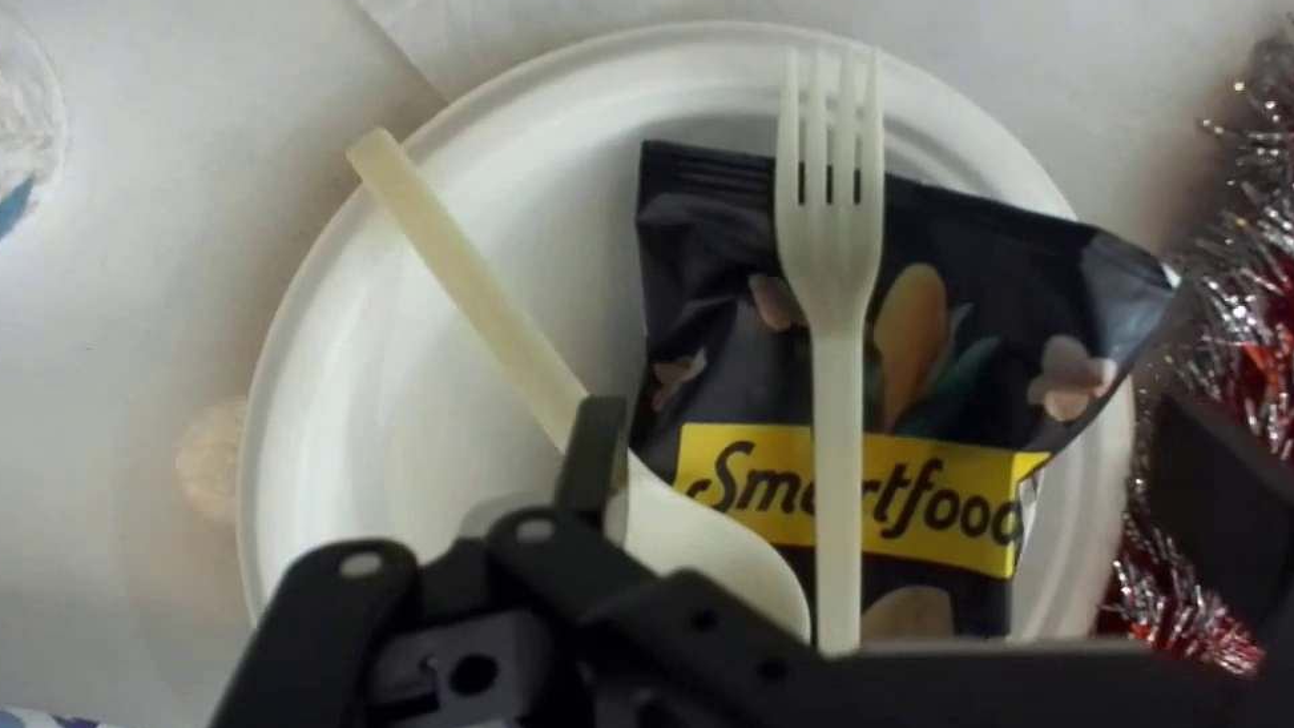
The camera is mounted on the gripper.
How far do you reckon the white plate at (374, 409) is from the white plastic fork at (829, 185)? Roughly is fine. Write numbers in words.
twelve centimetres
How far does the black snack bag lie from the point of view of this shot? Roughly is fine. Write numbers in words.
twenty-one centimetres
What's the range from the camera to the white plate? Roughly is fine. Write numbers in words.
twenty-two centimetres
